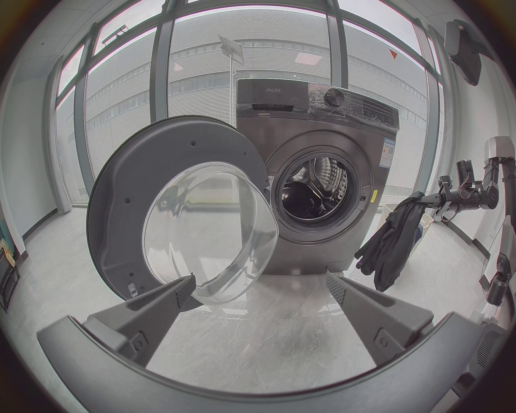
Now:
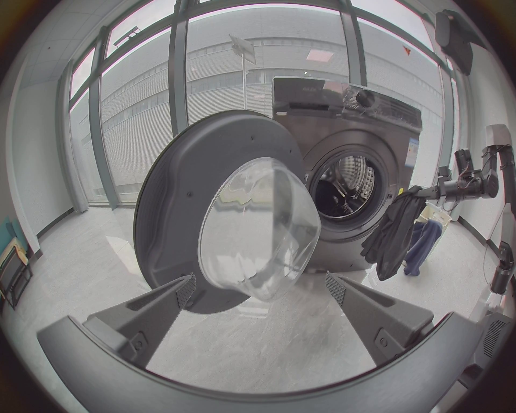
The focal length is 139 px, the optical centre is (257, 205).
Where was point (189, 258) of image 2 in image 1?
[135, 259]
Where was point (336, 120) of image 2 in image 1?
[302, 121]
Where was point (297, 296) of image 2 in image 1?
[270, 298]
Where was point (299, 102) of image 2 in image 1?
[262, 103]
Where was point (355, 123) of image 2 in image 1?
[324, 123]
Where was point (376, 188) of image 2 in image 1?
[349, 190]
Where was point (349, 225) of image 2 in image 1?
[323, 227]
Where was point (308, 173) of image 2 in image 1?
[273, 175]
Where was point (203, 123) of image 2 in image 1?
[143, 133]
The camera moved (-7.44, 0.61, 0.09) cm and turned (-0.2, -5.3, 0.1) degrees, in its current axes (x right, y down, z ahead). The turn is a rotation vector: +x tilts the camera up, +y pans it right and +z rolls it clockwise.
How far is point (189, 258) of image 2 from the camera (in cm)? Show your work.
Same point in image 1: (135, 259)
Lens distortion: too large to triangulate
Estimated depth ≈ 18.0 cm
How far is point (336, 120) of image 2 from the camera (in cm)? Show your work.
Same point in image 1: (302, 121)
Lens distortion: too large to triangulate
Estimated depth ≈ 34.9 cm
